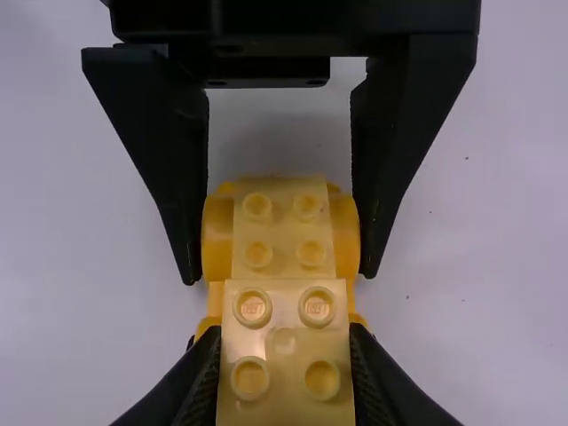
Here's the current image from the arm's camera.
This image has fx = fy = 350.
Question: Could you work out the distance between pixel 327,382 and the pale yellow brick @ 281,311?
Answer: 2.0 centimetres

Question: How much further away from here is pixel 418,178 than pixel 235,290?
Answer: 7.4 centimetres

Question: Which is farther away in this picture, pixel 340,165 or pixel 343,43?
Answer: pixel 340,165

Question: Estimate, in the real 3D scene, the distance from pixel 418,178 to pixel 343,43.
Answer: 9.3 centimetres

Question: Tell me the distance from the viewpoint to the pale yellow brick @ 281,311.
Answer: 9.0 centimetres

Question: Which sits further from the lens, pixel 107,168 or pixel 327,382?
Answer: pixel 107,168

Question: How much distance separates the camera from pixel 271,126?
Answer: 17.8 centimetres

